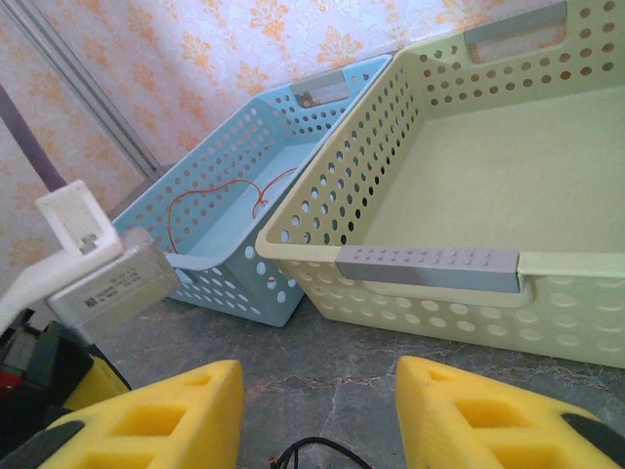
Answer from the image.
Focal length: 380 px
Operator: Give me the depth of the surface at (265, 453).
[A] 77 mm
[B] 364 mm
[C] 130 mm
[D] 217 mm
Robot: [D]
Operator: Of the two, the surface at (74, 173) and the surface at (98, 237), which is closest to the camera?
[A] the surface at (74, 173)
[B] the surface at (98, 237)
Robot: [B]
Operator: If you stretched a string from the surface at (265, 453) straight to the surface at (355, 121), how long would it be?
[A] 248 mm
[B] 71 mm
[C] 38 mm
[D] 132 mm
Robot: [A]
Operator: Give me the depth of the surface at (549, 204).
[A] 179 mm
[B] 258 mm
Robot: [B]
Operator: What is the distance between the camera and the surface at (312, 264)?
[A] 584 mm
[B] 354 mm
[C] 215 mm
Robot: [C]
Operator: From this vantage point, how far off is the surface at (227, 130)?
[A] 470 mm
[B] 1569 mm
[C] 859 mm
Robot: [A]
